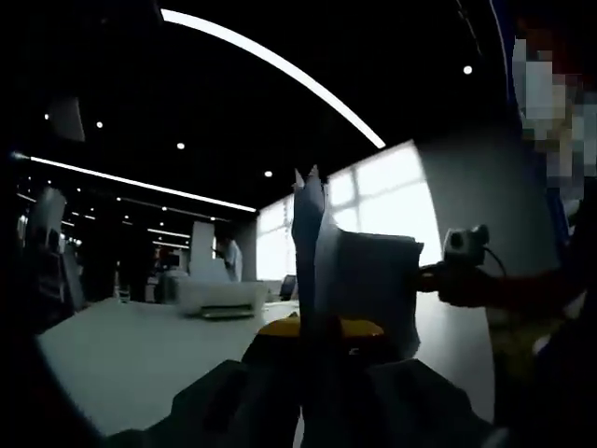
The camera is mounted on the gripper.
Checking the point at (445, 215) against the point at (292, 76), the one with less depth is the point at (292, 76).
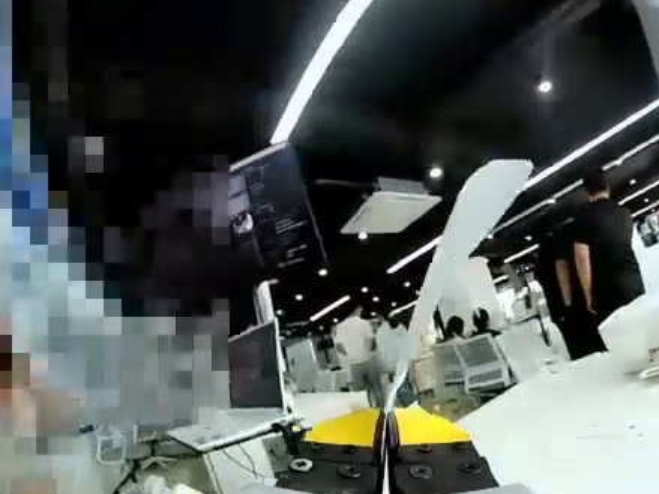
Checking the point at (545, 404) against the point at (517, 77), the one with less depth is the point at (545, 404).
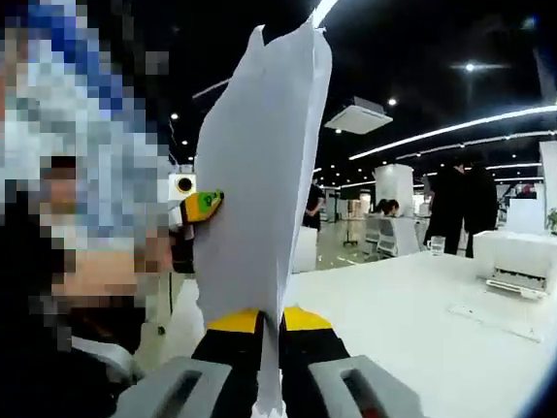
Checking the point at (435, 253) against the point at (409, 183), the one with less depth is the point at (435, 253).
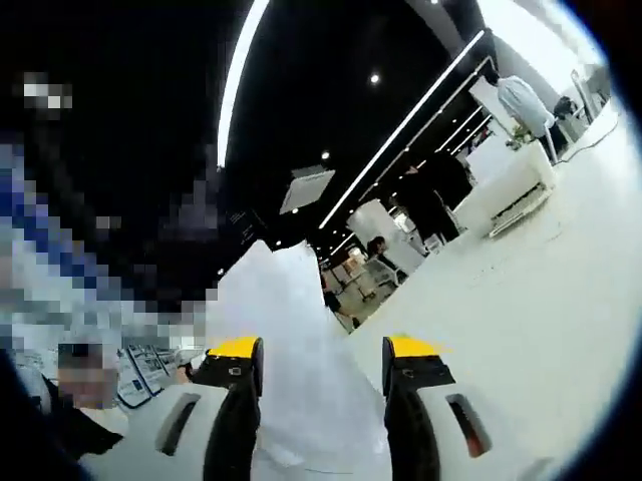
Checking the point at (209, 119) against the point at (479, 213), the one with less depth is the point at (479, 213).
